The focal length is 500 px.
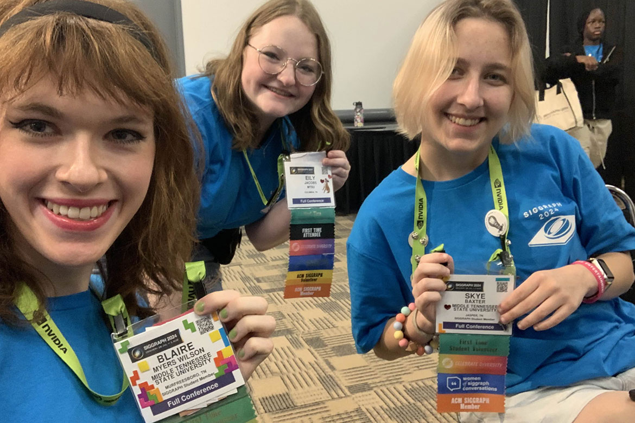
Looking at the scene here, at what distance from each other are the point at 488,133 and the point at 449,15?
0.31 meters

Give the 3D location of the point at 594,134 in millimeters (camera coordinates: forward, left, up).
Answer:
(3898, -2177, 608)

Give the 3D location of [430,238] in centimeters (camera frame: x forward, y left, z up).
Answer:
(128, -29, -7)

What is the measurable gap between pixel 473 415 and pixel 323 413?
109cm

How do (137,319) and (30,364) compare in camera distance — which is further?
(137,319)

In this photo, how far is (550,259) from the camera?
1.23m

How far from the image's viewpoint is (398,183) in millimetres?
1353

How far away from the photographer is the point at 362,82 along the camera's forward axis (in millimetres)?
6254

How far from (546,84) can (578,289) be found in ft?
10.5

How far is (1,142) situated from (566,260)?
1220 mm

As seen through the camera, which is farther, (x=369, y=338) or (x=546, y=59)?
(x=546, y=59)

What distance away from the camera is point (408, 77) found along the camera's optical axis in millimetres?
1328

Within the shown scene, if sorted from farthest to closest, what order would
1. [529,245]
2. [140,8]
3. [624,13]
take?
[624,13] → [529,245] → [140,8]

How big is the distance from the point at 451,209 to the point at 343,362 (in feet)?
5.22

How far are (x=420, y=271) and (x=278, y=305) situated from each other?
243 centimetres

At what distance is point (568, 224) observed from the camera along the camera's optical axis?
1243mm

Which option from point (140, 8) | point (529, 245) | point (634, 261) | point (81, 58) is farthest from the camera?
point (634, 261)

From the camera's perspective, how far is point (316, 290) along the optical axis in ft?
5.16

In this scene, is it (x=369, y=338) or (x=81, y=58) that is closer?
(x=81, y=58)

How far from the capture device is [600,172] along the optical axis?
4.06m

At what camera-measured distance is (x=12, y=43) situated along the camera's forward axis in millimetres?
704

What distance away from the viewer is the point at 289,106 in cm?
164

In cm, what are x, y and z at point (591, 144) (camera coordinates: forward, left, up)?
(386, -213, 52)
